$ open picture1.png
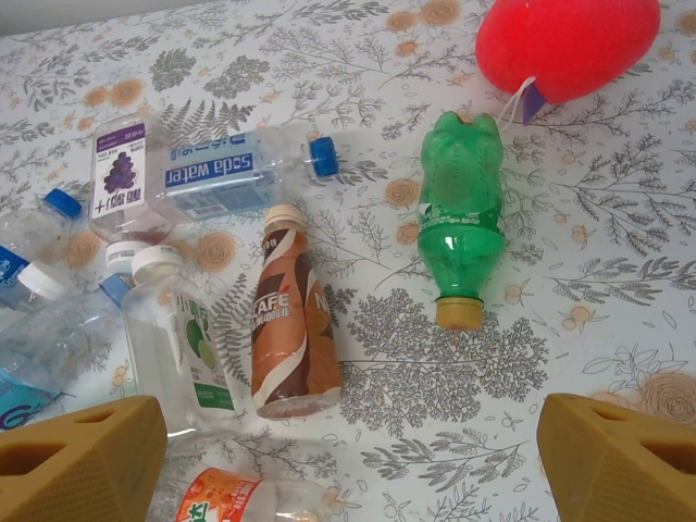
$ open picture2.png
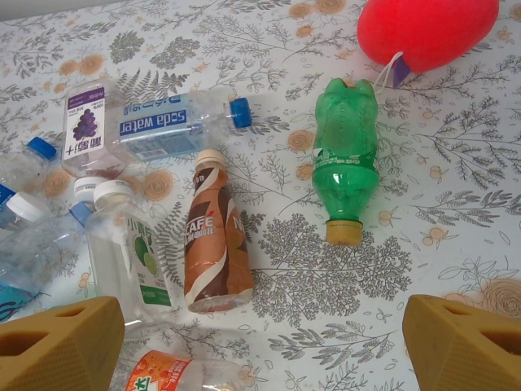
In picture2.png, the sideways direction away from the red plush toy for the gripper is left.
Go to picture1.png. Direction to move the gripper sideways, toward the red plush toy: right.
